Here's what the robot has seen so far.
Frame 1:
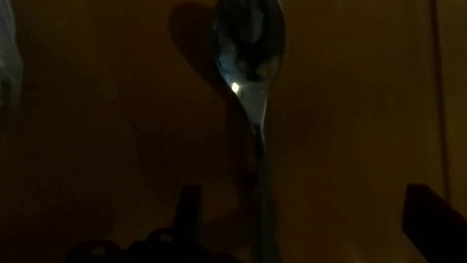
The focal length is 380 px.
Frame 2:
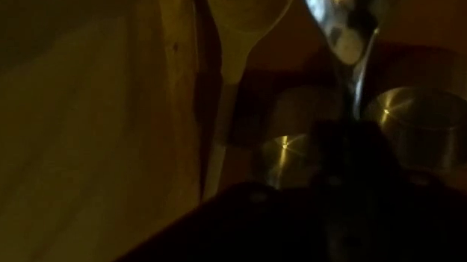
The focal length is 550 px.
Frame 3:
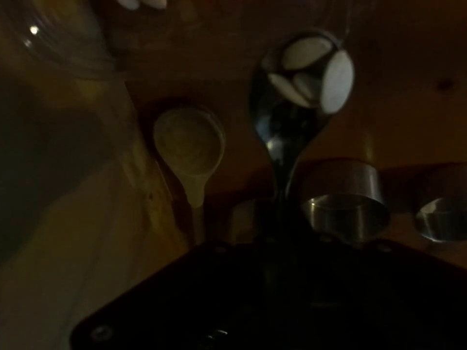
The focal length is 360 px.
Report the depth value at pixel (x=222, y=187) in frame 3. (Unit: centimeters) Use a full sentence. In camera coordinates, pixel (x=222, y=187) in frame 3 has a depth of 31.9 cm.
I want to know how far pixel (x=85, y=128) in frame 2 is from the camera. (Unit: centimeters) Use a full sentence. The camera depth at pixel (x=85, y=128) in frame 2 is 25.6 cm.
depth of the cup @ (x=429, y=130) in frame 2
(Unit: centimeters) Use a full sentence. The camera sees the cup @ (x=429, y=130) in frame 2 at a depth of 33.6 cm.
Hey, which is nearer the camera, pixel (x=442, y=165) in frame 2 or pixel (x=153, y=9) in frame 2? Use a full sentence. Between pixel (x=442, y=165) in frame 2 and pixel (x=153, y=9) in frame 2, the one more in the foreground is pixel (x=153, y=9) in frame 2.
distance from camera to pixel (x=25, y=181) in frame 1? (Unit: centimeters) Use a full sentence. Seen from the camera, pixel (x=25, y=181) in frame 1 lies at a depth of 18.4 cm.
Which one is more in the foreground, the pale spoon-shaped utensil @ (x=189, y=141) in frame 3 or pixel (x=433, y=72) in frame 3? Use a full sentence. In the depth comparison of the pale spoon-shaped utensil @ (x=189, y=141) in frame 3 and pixel (x=433, y=72) in frame 3, the closer one is pixel (x=433, y=72) in frame 3.
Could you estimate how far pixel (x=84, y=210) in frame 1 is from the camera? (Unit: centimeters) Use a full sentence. The distance from the camera to pixel (x=84, y=210) in frame 1 comes out to 19.0 cm.
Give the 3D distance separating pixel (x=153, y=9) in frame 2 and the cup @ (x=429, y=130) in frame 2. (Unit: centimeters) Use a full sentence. The distance from pixel (x=153, y=9) in frame 2 to the cup @ (x=429, y=130) in frame 2 is 18.3 cm.
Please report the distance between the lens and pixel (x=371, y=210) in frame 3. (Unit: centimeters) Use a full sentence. Pixel (x=371, y=210) in frame 3 sits 29.1 cm from the camera.
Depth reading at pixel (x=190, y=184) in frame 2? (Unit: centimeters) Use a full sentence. The camera is separated from pixel (x=190, y=184) in frame 2 by 47.3 cm.
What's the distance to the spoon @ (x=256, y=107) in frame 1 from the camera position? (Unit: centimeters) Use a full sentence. The camera sees the spoon @ (x=256, y=107) in frame 1 at a depth of 17.2 cm.
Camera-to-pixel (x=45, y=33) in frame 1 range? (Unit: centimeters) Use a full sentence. The range from the camera to pixel (x=45, y=33) in frame 1 is 16.9 cm.
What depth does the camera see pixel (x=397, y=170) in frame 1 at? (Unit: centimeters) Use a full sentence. Pixel (x=397, y=170) in frame 1 lies at roughly 20.1 cm from the camera.
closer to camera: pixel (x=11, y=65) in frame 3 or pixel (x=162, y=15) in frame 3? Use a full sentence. Between pixel (x=162, y=15) in frame 3 and pixel (x=11, y=65) in frame 3, the nearer to the camera turns out to be pixel (x=11, y=65) in frame 3.
